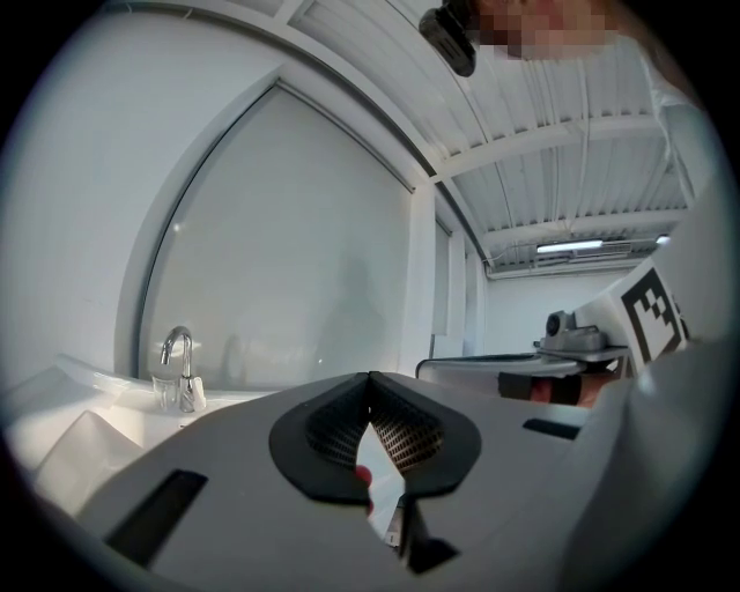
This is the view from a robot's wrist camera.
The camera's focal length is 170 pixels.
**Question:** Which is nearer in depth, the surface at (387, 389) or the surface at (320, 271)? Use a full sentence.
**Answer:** Of the surface at (320, 271) and the surface at (387, 389), the one nearer the lens is the surface at (387, 389).

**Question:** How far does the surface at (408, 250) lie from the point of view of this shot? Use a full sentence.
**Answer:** The scene depth at the surface at (408, 250) is 145.8 centimetres.

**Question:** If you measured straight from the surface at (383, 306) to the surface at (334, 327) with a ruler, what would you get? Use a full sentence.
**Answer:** The estimated distance from the surface at (334, 327) to the surface at (383, 306) is 40.1 centimetres.

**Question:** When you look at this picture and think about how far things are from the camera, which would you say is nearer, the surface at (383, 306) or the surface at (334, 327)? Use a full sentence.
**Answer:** In this photo, of the surface at (383, 306) and the surface at (334, 327), the one closer to the camera is the surface at (334, 327).

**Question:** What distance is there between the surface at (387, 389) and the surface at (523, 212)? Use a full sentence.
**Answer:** As the crow flies, the surface at (387, 389) to the surface at (523, 212) is 313.6 centimetres.

